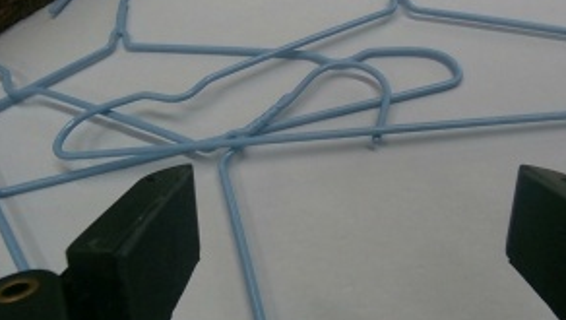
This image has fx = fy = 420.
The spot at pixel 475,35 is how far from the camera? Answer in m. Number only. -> 0.249
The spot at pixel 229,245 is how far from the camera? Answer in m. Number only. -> 0.197
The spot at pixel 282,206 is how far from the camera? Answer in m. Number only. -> 0.204
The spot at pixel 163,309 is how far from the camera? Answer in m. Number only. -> 0.080
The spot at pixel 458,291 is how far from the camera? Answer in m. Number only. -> 0.167
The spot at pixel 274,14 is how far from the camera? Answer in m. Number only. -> 0.291
